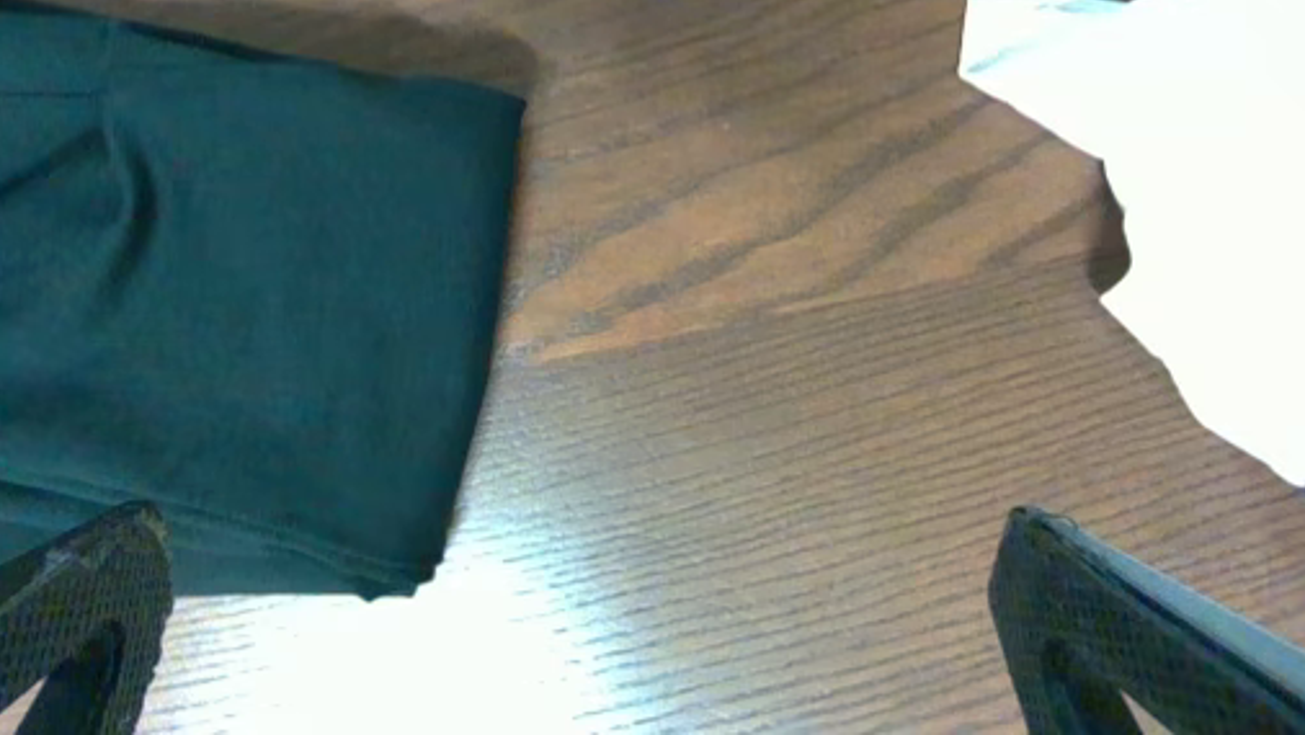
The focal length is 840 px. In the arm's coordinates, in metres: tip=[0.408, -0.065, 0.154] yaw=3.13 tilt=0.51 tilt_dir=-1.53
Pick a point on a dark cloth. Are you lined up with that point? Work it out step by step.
Dark cloth: at (135, 235)
Where the gripper would land: (594, 423)
Error right in the picture ≈ -0.136 m
Error up in the picture ≈ 0.055 m
Picture right, in the arm's axes = (cos(yaw), sin(yaw)) = (cos(3.13), sin(3.13)) = (-1.000, 0.012)
Picture up, in the arm's axes = (-sin(yaw), cos(yaw)) = (-0.012, -1.000)
Move = error right × picture right + error up × picture up = -0.136 × (-1.000, 0.012) + 0.055 × (-0.012, -1.000) = (0.135, -0.057) m
Target = tip + move = (0.408, -0.065) + (0.135, -0.057) = (0.543, -0.122) m
Distance to move = √(0.135² + (-0.057)²) = 0.147 m
Lined up (within 0.02 m)? 0.147 ≥ 0.02, so no
